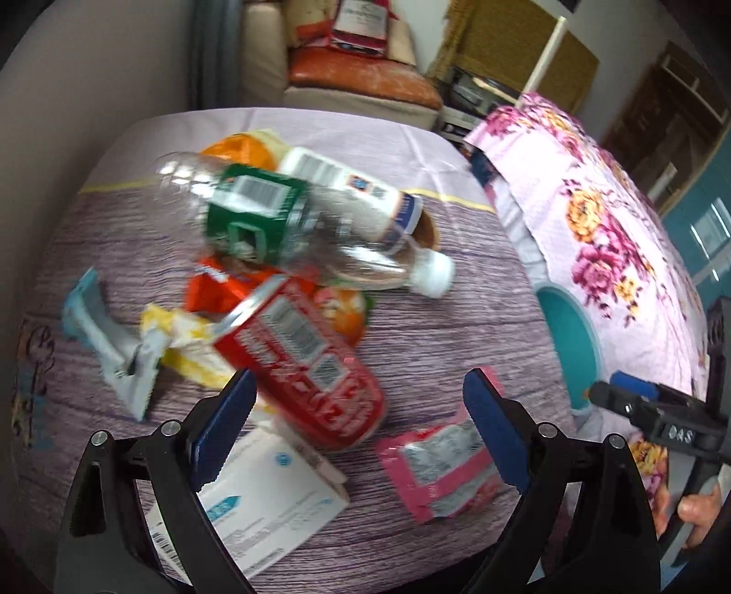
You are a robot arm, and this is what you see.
The distance from the red can at pixel column 302, row 361 to the purple wood-print cloth at pixel column 457, row 329 is 0.163 meters.
The purple wood-print cloth at pixel column 457, row 329 is farther from the camera than the white box at pixel column 274, row 498 by 0.116 meters.
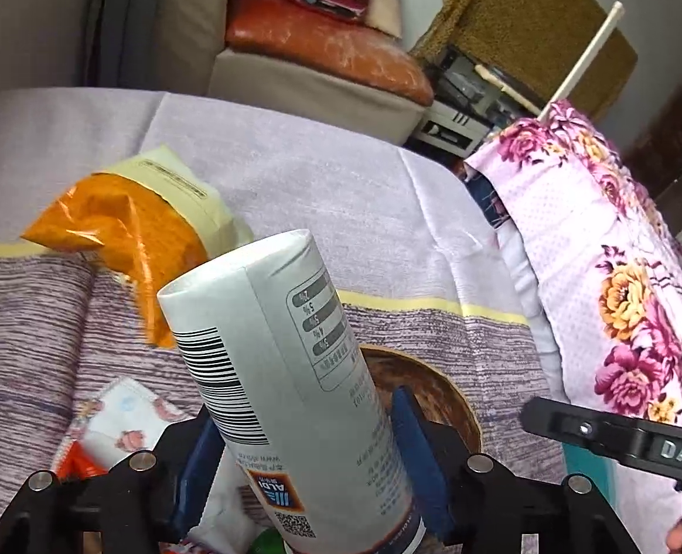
The distance from the spot at pixel column 440, row 318 to the woven bowl at pixel column 443, row 399 is 0.101 meters.
The spot at pixel column 428, row 339 is farther from the camera than the woven bowl at pixel column 443, row 399 by 0.077 meters.
